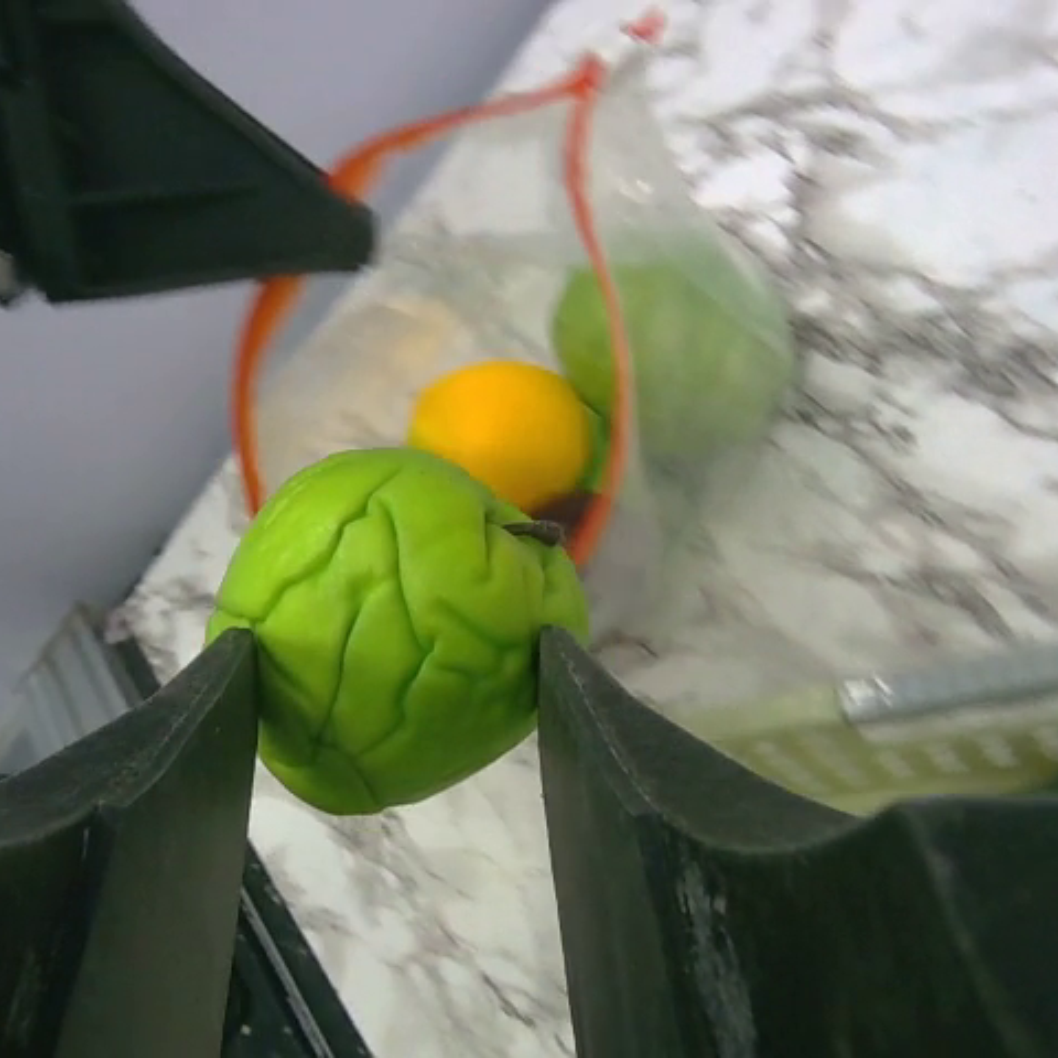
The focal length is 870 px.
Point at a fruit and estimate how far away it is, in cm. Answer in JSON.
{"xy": [393, 624], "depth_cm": 13.5}
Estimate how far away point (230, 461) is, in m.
0.664
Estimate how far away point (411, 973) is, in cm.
39.2
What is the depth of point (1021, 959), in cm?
3.0
